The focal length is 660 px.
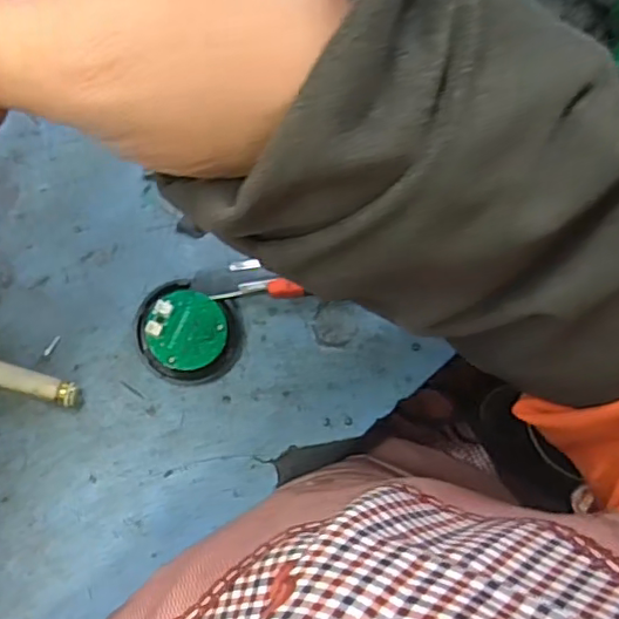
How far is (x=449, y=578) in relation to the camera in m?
0.184

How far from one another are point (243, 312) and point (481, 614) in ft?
0.797

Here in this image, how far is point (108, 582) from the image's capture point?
13.07 inches

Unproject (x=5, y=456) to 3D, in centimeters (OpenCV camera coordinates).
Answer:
(-17.4, 8.5, 34.1)

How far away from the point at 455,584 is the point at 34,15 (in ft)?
0.584

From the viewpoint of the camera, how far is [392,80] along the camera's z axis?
0.587 feet

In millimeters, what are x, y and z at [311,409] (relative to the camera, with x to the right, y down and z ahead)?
(-3, 61, 381)

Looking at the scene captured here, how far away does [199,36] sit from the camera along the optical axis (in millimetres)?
162

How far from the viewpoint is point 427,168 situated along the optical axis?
18.5 centimetres

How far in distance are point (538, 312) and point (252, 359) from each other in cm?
17.2

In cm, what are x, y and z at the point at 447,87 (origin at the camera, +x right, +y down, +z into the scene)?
(2.9, -5.1, 18.4)

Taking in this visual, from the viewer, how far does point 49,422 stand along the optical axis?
34.8cm

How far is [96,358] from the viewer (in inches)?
14.33

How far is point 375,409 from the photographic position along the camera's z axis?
0.387 metres

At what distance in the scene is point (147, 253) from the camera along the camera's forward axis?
15.15 inches
